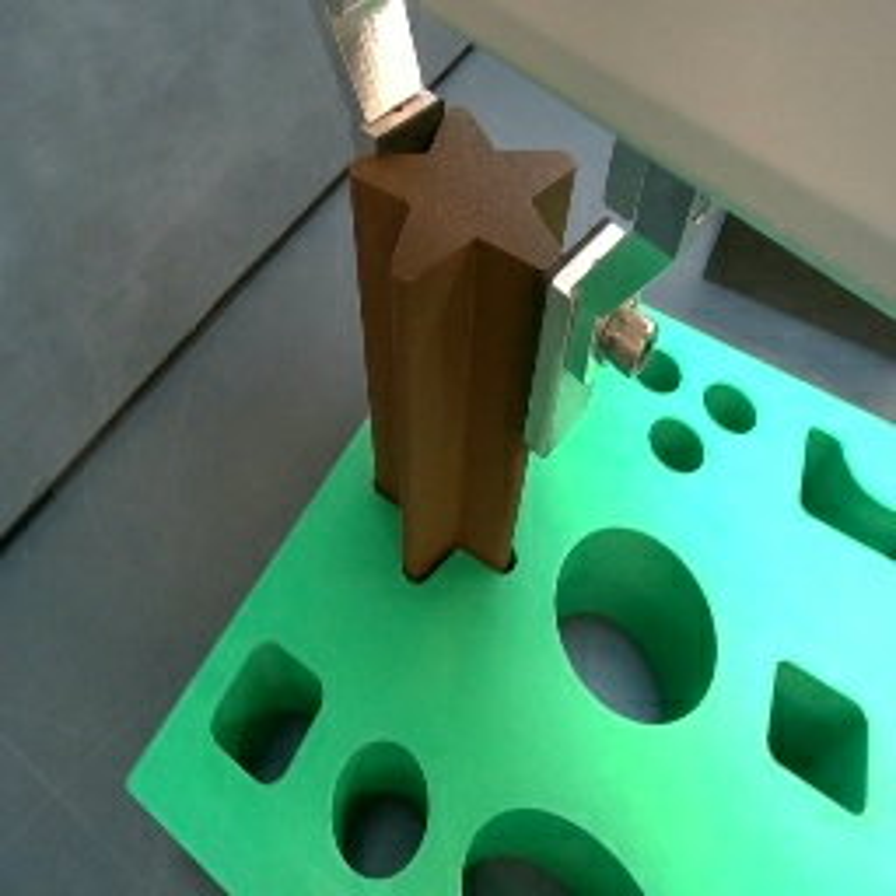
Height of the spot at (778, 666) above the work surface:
4.6 centimeters
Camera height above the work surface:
21.2 centimeters
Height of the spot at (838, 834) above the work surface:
5.0 centimeters
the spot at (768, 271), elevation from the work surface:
1.8 centimeters
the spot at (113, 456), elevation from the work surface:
0.0 centimeters
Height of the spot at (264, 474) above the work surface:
0.0 centimeters
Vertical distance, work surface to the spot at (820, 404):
5.0 centimeters
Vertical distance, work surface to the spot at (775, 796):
5.0 centimeters
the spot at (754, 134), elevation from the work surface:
18.4 centimeters
